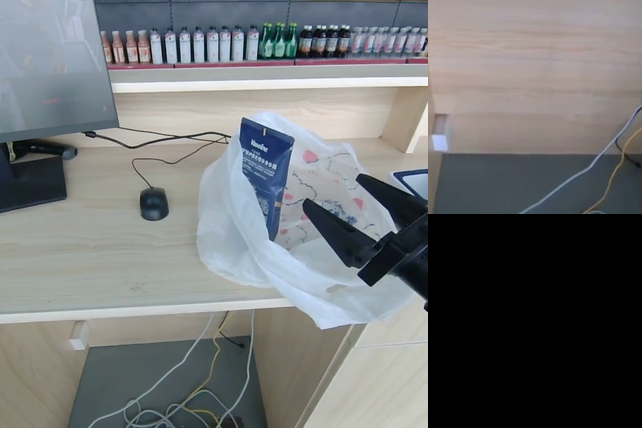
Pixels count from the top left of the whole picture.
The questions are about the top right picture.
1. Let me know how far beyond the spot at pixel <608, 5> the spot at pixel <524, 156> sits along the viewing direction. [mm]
Roughly 397 mm.
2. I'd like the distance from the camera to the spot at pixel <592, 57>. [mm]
The depth is 982 mm.
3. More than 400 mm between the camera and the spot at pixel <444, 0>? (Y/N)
Y
